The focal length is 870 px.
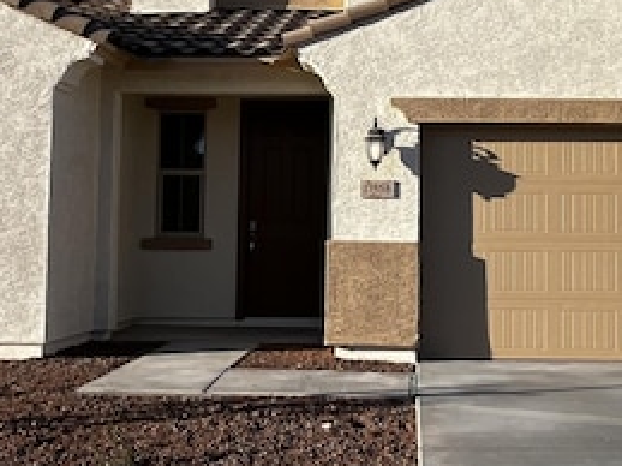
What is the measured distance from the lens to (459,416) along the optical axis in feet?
23.1

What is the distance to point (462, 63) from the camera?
900 centimetres

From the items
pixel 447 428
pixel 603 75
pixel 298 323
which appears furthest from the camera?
pixel 298 323

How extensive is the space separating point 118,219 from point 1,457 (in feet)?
16.8

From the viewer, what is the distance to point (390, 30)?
9.11 m

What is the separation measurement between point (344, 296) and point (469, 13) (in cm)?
326

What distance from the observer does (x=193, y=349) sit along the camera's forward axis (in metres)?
10.2

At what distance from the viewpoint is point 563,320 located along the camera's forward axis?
9100mm

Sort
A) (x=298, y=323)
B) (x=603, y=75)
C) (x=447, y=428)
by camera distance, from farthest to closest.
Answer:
(x=298, y=323)
(x=603, y=75)
(x=447, y=428)

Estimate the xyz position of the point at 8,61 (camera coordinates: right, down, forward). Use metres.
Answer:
(-3.26, -1.89, 9.76)

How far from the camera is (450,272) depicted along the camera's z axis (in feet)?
30.3

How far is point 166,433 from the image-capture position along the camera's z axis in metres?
6.73

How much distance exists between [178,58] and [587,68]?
479cm

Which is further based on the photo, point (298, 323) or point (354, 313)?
point (298, 323)

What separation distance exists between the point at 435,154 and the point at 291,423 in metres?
3.59

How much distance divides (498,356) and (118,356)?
408 cm

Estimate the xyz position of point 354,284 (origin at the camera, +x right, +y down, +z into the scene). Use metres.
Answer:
(0.47, 0.52, 9.18)

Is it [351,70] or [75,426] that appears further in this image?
[351,70]

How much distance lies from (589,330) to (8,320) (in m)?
6.14

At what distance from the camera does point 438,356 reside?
930 centimetres

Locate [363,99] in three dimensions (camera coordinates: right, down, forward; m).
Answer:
(0.57, -1.42, 9.18)

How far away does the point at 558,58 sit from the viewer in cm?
888
